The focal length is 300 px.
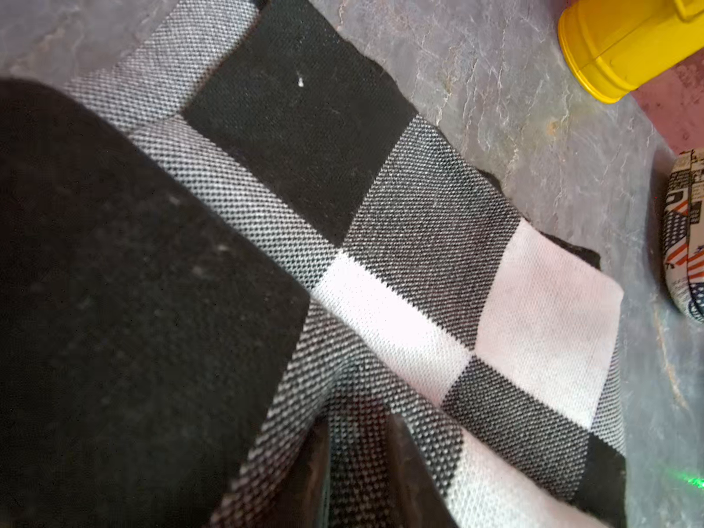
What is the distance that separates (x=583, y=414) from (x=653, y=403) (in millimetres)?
117

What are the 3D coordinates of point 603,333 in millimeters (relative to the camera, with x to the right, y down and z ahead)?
(144, 37, 166)

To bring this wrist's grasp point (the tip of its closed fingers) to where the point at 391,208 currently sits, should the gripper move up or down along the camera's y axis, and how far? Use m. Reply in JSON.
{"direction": "up", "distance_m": 0.075}

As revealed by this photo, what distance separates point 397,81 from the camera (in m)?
0.173

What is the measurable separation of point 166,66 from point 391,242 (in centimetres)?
11.5

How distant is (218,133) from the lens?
0.120 m

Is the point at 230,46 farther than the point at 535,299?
No

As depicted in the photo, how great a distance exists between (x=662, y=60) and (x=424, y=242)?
255 millimetres

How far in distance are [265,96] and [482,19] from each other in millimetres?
190

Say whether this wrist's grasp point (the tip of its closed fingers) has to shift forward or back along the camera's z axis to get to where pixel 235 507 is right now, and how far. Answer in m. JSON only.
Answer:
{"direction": "back", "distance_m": 0.027}

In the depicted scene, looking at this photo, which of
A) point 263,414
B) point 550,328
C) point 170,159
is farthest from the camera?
point 550,328

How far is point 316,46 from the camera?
14.6 centimetres

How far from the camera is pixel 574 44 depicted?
0.797 feet

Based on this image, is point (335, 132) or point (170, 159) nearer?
point (170, 159)

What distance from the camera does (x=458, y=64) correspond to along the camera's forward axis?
19.6 centimetres

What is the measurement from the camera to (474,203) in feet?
0.541

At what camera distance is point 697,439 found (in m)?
0.218

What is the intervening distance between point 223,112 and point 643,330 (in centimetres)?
31.1

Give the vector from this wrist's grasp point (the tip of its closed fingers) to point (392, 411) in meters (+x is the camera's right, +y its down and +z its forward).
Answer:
(0.010, -0.005, 0.000)

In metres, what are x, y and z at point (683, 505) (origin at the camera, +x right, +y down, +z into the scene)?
(0.227, 0.155, 0.197)

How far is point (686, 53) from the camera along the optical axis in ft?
0.698

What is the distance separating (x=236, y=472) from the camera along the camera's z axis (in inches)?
2.81

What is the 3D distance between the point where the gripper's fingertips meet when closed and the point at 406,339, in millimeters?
44

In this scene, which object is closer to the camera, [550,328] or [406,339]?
[406,339]

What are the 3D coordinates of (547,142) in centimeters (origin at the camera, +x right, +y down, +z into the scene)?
(14.8, -8.6, 21.8)

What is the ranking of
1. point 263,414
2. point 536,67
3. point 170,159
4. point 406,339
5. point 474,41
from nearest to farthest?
1. point 263,414
2. point 170,159
3. point 406,339
4. point 474,41
5. point 536,67
